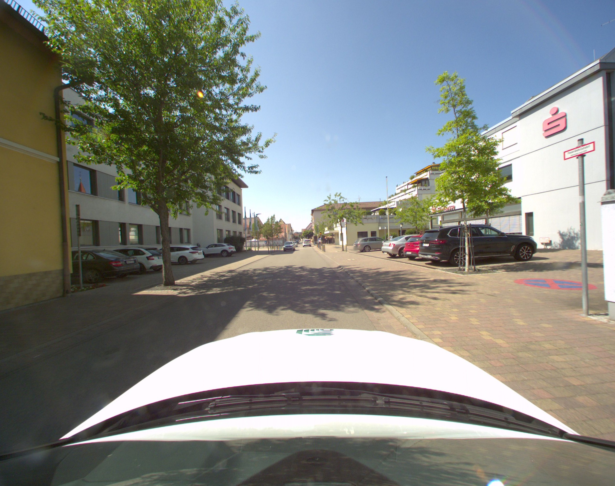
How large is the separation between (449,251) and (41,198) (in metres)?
14.2

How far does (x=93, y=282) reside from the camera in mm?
9117

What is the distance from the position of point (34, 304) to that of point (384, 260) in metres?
13.7

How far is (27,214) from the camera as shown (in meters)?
6.31

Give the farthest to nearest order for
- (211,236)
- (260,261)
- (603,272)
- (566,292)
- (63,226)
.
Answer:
1. (211,236)
2. (260,261)
3. (63,226)
4. (566,292)
5. (603,272)

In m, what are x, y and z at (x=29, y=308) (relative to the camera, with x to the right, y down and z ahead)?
(-6.88, 1.60, 5.61)

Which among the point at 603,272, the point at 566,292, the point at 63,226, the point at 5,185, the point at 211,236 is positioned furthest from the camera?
the point at 211,236

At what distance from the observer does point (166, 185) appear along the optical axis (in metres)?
8.19

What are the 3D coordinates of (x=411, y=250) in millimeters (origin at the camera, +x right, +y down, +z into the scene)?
(5489, 476, 12694)

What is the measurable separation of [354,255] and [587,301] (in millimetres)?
14076

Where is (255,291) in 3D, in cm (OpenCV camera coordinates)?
(-166, 146, 685)

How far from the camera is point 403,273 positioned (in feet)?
28.6

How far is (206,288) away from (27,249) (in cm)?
466

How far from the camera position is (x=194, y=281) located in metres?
9.22

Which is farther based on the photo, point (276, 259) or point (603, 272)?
point (276, 259)

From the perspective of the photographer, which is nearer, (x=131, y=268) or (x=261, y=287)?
(x=261, y=287)

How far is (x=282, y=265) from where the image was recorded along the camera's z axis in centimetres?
1317

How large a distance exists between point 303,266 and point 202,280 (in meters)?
5.27

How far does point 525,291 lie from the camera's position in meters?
5.25

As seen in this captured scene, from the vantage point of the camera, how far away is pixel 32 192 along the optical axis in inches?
254

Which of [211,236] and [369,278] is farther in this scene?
[211,236]

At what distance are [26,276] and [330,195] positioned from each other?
82.5ft

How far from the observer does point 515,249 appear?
10.0m
